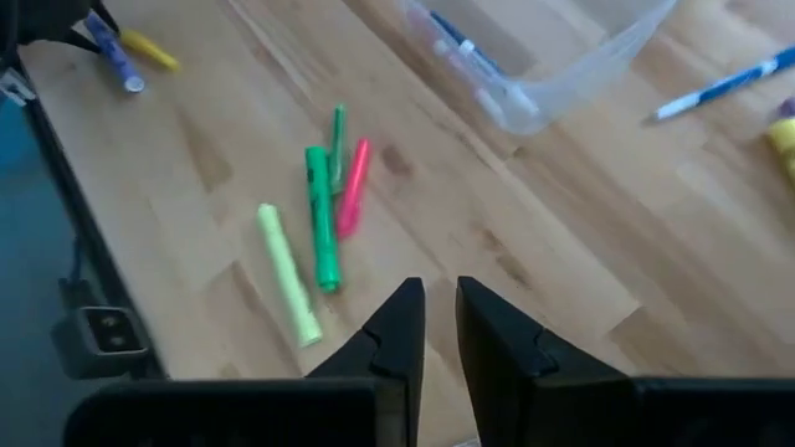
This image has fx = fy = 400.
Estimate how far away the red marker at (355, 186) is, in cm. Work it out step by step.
Real span: about 8.6 cm
Endpoints: (343, 237), (367, 139)
Apparent span = sqrt((367 - 343)^2 + (237 - 139)^2) = 101 px
Depth = focal length * real span / apparent span = 400 * 8.6 / 101 = 34.1 cm
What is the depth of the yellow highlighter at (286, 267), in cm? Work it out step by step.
Real span: about 11.9 cm
Endpoints: (265, 204), (312, 343)
Apparent span = sqrt((312 - 265)^2 + (343 - 204)^2) = 147 px
Depth = focal length * real span / apparent span = 400 * 11.9 / 147 = 32.4 cm
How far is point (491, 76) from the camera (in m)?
0.34
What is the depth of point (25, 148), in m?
0.41
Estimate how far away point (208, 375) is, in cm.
31.2
